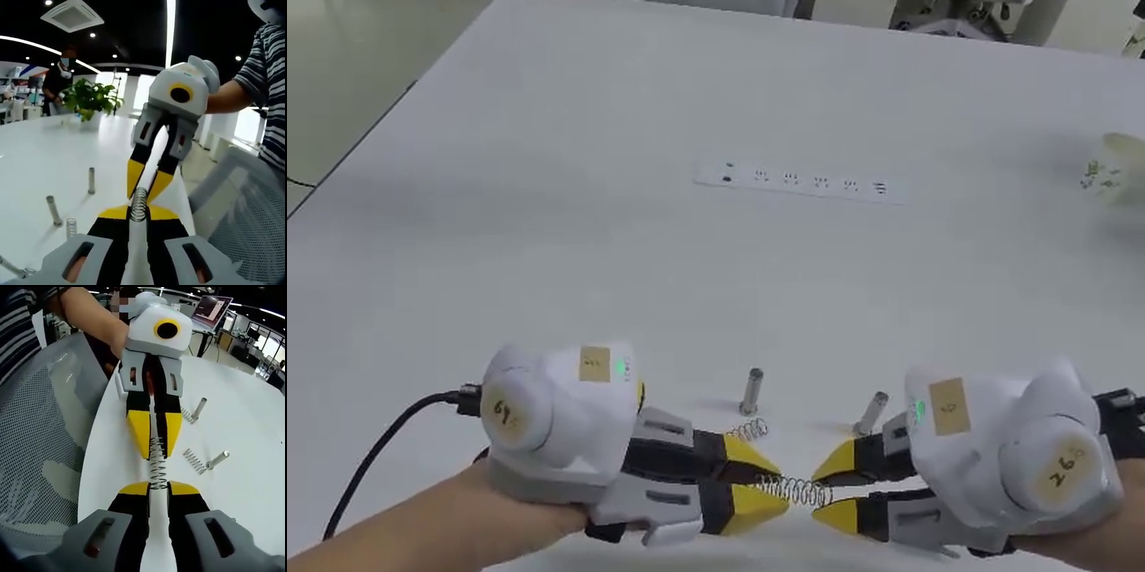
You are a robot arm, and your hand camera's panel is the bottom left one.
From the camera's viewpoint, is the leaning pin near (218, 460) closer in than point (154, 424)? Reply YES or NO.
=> YES
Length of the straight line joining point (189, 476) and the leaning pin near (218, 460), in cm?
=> ~5 cm
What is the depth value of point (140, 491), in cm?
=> ~9 cm
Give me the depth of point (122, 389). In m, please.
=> ~0.13 m
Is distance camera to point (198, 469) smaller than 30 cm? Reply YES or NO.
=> YES
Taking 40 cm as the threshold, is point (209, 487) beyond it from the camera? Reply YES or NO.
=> NO
